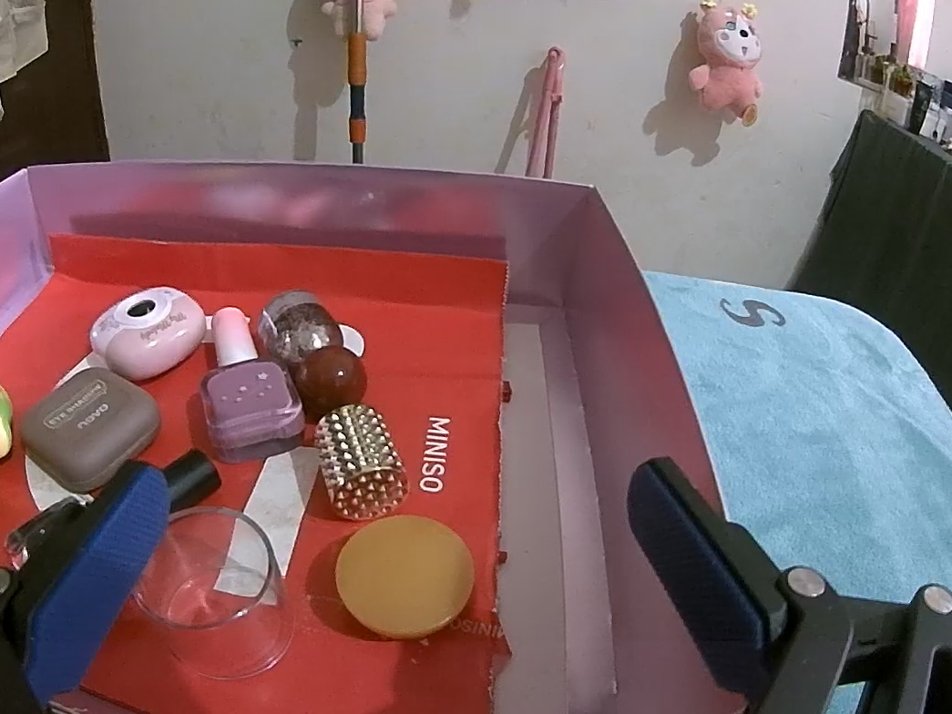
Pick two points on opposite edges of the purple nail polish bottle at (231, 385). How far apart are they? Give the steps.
True size ≈ 3.4 cm
Edge pixels: (200, 392), (287, 374)
Size in pixels = √((287 - 200)² + (392 - 374)²) = 89 px
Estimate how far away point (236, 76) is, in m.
1.14
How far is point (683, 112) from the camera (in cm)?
102.7
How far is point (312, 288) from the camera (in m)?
0.27
